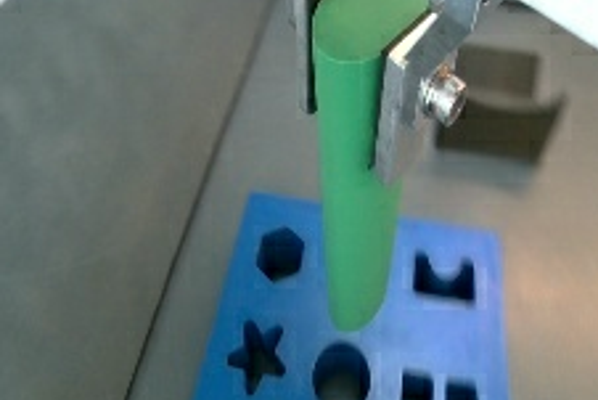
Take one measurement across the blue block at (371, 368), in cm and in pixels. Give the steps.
Physical size ≈ 23.0 cm
Edge pixels: (202, 368), (506, 368)
Size in pixels = 506 - 202 = 304 px
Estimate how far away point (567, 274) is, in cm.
40.0
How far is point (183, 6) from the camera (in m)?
0.48
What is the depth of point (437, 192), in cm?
44.8
